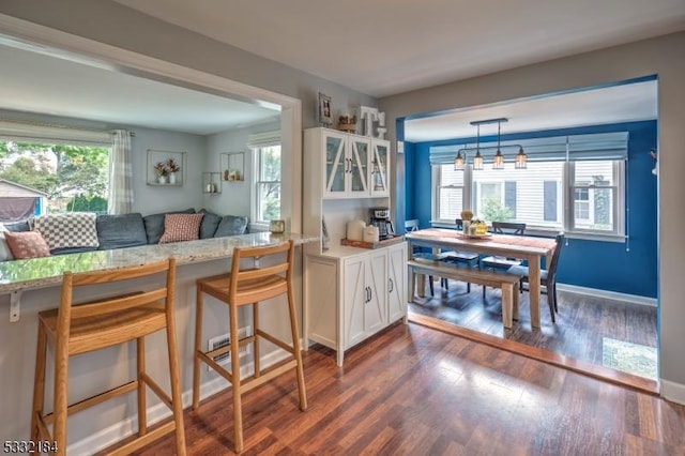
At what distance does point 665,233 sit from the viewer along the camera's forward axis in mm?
2205

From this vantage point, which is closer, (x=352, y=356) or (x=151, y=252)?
(x=151, y=252)

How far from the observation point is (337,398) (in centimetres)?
222

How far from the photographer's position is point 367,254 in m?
2.89

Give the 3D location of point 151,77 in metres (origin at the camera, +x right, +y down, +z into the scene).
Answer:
(-1.10, -0.87, 1.99)

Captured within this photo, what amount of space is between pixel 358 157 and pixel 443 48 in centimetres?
104

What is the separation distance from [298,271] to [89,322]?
1.61 metres

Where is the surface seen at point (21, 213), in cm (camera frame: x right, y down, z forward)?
(-417, -19, 450)

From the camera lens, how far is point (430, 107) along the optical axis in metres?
3.18

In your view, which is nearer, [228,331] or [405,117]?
[228,331]

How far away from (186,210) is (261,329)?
4.10 meters

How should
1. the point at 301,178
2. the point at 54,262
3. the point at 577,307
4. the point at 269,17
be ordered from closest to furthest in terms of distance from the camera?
the point at 54,262
the point at 269,17
the point at 301,178
the point at 577,307

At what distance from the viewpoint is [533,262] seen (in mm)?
3520

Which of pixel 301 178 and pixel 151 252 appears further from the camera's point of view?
pixel 301 178

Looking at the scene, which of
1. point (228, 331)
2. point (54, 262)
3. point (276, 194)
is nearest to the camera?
point (54, 262)

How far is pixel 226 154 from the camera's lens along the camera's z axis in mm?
5746

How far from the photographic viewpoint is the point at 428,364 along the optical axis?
2.66 m

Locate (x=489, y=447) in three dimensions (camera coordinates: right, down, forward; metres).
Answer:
(0.76, 1.13, 1.78)

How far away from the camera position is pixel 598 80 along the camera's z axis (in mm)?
2391

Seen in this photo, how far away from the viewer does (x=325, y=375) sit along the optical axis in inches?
98.7

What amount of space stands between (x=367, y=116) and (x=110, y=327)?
2610 mm

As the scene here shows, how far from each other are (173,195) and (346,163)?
13.5 ft

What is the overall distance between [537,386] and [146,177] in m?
5.76
